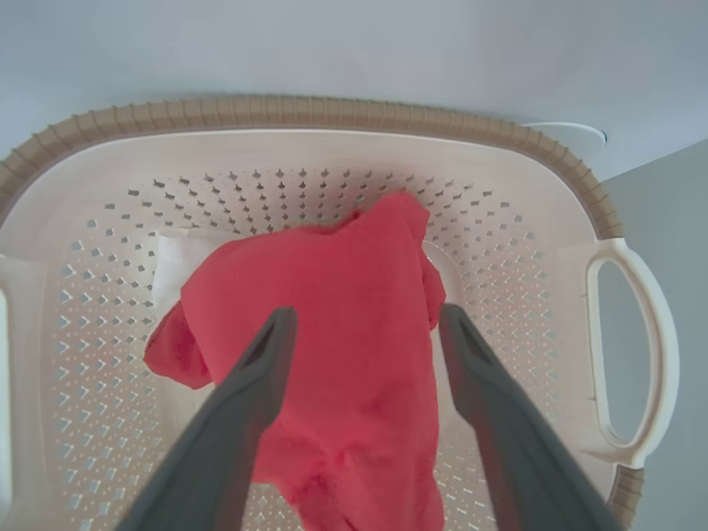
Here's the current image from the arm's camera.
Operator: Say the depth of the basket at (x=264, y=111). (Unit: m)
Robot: Estimated at 0.167 metres.
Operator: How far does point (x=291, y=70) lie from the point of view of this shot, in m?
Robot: About 0.165 metres.
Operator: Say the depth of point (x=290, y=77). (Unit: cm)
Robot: Somewhere near 17.0 centimetres.
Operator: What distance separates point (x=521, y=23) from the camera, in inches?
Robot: Approximately 5.6 inches.
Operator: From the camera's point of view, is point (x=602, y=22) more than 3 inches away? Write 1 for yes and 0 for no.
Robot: 1
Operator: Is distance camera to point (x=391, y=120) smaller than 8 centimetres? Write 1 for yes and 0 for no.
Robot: 0
